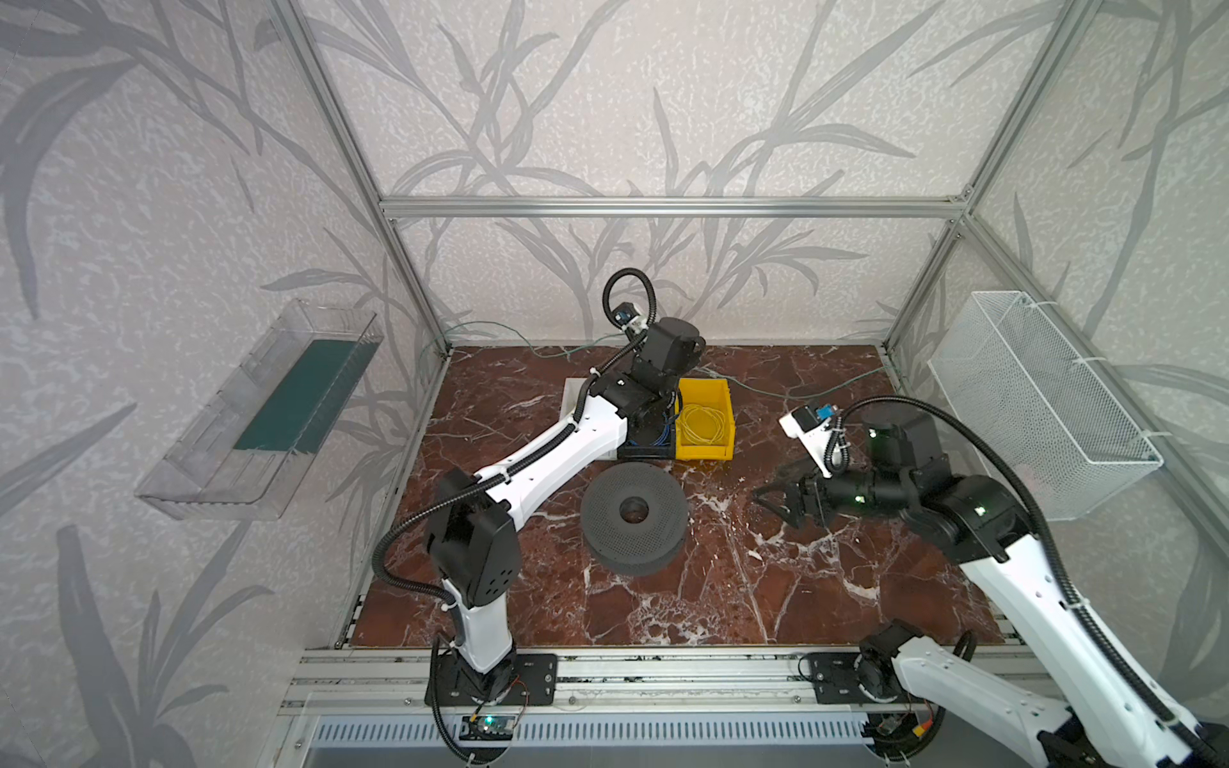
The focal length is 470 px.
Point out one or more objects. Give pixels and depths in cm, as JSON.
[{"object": "grey perforated spool", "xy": [634, 516], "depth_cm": 93.1}]
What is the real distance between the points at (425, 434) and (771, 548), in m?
0.780
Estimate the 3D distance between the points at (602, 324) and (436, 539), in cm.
81.3
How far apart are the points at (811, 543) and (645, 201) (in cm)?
75.4
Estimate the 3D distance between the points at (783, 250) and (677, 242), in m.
0.242
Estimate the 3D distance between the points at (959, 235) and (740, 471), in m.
0.676
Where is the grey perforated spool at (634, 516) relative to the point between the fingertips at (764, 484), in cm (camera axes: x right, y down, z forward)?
-19.1, 12.0, 26.4
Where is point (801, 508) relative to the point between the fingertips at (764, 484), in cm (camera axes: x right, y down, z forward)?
2.1, 1.0, -9.5
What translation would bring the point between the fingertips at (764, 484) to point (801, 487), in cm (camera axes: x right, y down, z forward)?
1.9, -1.7, -10.1
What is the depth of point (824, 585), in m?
0.851
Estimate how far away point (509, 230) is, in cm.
102.6
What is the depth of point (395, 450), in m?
1.063
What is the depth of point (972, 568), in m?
0.459
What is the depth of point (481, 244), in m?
1.052
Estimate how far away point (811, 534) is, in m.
0.913
